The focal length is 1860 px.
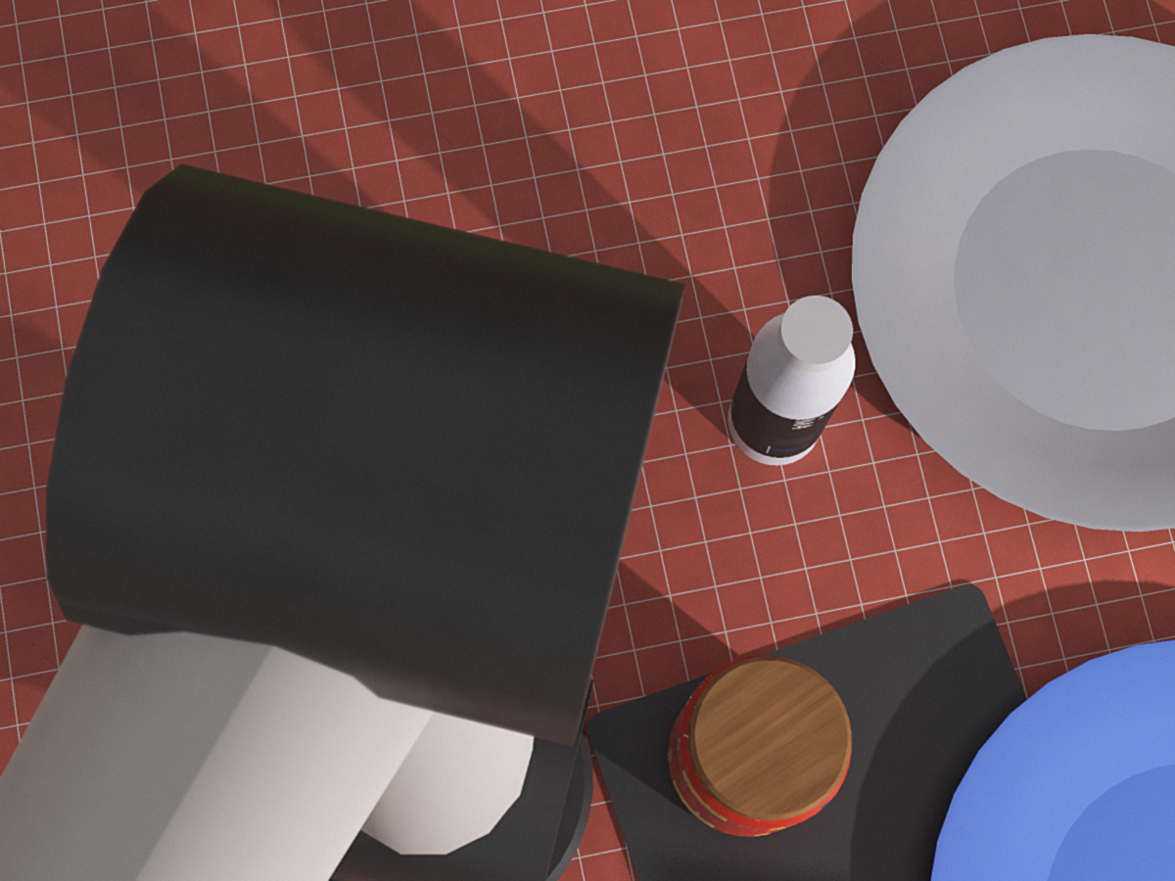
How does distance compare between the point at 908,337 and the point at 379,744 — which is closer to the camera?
the point at 379,744

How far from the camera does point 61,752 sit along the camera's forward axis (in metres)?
0.42

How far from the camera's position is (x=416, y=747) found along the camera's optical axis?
529 mm

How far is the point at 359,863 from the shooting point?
2.438 ft

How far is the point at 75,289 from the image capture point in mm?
924

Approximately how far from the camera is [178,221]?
38.3cm

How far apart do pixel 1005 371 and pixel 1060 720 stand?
0.573 feet

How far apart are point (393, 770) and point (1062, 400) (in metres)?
0.57

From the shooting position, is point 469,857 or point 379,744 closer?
point 379,744

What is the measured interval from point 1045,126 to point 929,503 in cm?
20.7

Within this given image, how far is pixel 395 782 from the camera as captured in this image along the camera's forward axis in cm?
58.5

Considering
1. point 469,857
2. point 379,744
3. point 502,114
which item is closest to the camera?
point 379,744

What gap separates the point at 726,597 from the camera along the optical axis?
0.89 m

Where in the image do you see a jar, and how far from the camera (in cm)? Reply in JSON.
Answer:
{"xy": [760, 746], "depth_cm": 77.2}

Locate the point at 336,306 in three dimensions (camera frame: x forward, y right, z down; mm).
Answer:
(374, -50, -27)

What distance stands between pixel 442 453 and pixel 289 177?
60.5 cm

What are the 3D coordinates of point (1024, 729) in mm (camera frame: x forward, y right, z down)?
(860, 202, 134)

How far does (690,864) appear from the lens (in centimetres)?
85.9
